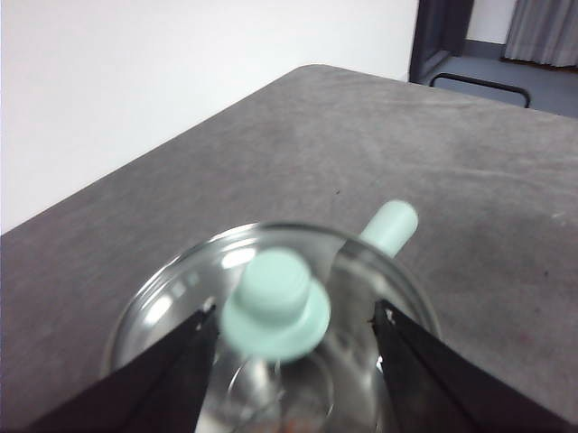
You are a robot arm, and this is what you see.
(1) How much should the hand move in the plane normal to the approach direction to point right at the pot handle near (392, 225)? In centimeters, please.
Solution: Shift 6.9 cm to the right and 4.0 cm down.
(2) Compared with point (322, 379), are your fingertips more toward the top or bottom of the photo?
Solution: The fingertips are closer to the top edge than point (322, 379).
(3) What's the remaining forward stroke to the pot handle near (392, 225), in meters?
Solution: 0.173 m along the approach axis.
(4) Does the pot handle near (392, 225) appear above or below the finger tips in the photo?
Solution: The pot handle near (392, 225) appears above the finger tips in the photo.
